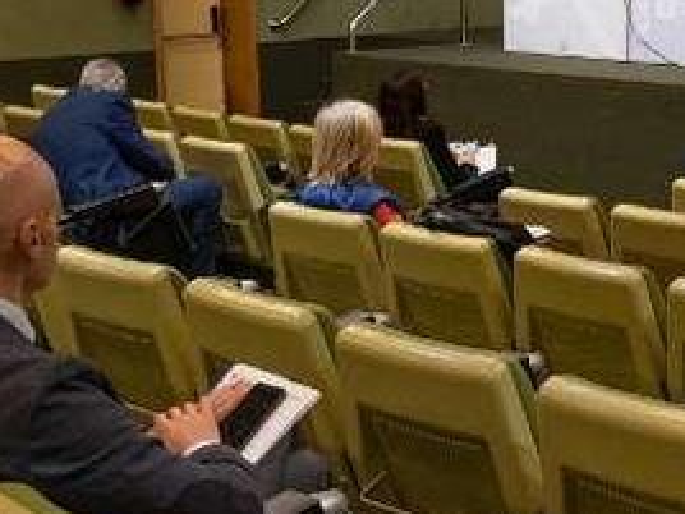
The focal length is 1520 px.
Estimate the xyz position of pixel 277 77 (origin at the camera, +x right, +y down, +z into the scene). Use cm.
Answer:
(-47, -137, 1184)

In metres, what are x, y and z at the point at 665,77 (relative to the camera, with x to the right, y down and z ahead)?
(1.74, -0.97, 8.05)

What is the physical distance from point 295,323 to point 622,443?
35.5 inches

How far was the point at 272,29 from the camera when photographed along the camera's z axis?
1172 cm

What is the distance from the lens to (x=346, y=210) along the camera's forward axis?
4.38m

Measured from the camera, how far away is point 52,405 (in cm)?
224

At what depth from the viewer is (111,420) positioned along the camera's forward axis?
2255mm

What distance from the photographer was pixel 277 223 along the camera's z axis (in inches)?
170

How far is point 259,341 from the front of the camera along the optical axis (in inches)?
119

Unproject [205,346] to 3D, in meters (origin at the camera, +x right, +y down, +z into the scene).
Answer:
(-0.28, 0.19, 3.22)

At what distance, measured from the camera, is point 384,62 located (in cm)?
981

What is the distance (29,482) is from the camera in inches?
87.8

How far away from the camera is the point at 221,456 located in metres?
2.33

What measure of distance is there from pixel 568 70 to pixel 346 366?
611cm

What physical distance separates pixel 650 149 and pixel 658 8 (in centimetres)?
117
